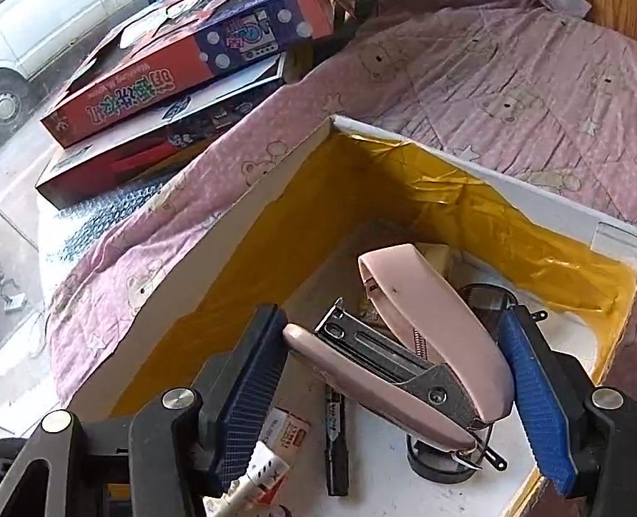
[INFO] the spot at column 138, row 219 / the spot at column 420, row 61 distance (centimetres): 37
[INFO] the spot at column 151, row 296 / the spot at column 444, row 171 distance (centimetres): 19
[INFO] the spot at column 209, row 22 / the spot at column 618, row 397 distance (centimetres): 52
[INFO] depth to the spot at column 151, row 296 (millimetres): 258
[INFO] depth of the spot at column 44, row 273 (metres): 0.54
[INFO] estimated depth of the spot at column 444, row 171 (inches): 10
